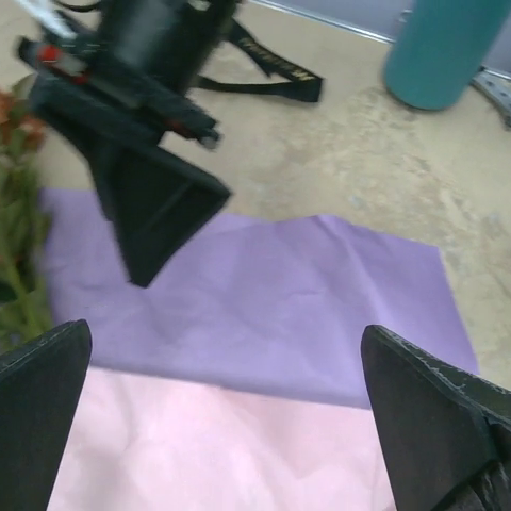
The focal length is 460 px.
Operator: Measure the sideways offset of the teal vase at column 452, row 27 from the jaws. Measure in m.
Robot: That's 0.208 m right.
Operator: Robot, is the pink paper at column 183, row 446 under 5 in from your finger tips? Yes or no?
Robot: No.
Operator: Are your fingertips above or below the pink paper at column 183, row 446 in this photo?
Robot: In the photo, the fingertips are above the pink paper at column 183, row 446.
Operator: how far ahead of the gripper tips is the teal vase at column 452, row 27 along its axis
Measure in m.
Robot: 0.384 m from the fingertips.
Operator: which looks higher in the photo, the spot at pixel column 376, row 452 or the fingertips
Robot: In the photo, the fingertips appear higher than the spot at pixel column 376, row 452.
